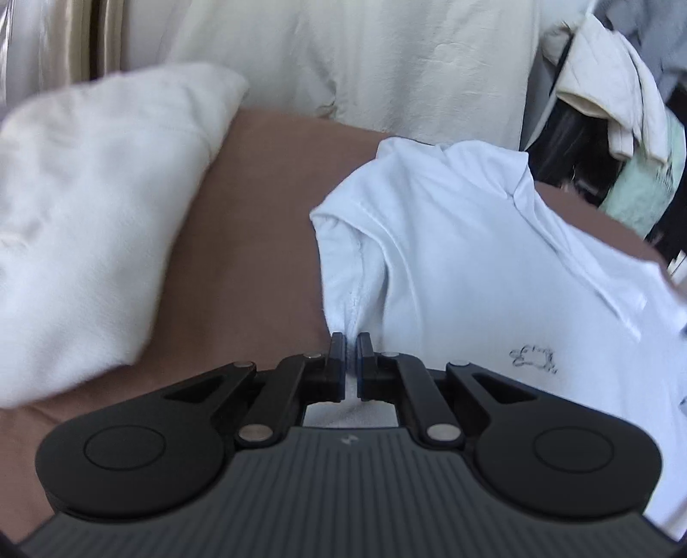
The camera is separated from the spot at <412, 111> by 0.595 m.
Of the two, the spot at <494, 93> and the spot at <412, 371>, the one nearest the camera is the spot at <412, 371>.
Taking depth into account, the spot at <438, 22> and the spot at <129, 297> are 0.693 m apart.
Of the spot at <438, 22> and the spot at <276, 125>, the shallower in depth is the spot at <276, 125>.
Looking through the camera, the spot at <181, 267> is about 0.195 m away.
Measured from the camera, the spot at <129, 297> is 0.132 m away.
